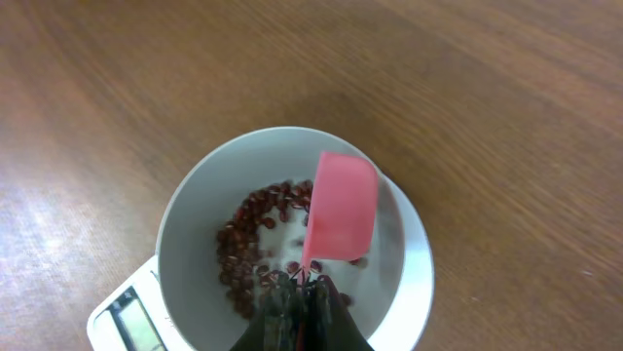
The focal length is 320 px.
Operator: What is the distance between the camera and point (x=116, y=61)? (in centimetres)
Robot: 34.2 centimeters
Operator: How far is point (x=308, y=114) located from point (x=345, y=85)? (in centimetres)
Robot: 4.4 centimeters
Operator: How far off is point (x=109, y=220) from whoever took this picture? (in centimetres)
Robot: 26.4 centimeters
Operator: Depth to point (x=308, y=114), please. (in centimetres)
Robot: 27.9 centimeters
Operator: Depth reading at point (x=345, y=85)? (in centimetres)
Robot: 28.6 centimeters
Operator: How far is point (x=38, y=205) to point (x=116, y=61)? (in centimetres)
Robot: 16.5 centimeters
Operator: I want to know how far point (x=38, y=205) is from the camera. (in centimetres)
Robot: 28.1 centimeters
Operator: i need the depth for point (x=190, y=75)
(in centimetres)
Robot: 31.8 centimeters
